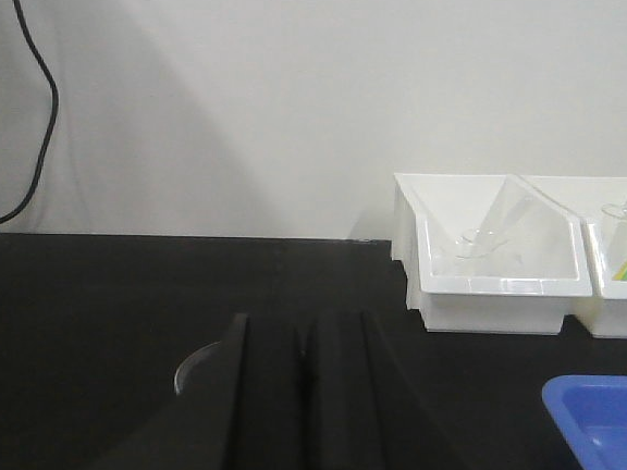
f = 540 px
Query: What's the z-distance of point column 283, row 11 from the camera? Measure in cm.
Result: Approximately 69.0cm.
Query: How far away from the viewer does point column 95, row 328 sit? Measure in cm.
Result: Approximately 54.2cm.
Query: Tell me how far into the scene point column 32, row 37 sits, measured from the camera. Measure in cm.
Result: Approximately 70.7cm.
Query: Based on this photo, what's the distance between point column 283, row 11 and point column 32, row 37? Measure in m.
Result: Approximately 0.335m.
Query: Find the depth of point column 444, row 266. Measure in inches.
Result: Approximately 26.7in.
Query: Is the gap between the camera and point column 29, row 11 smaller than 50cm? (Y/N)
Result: N.
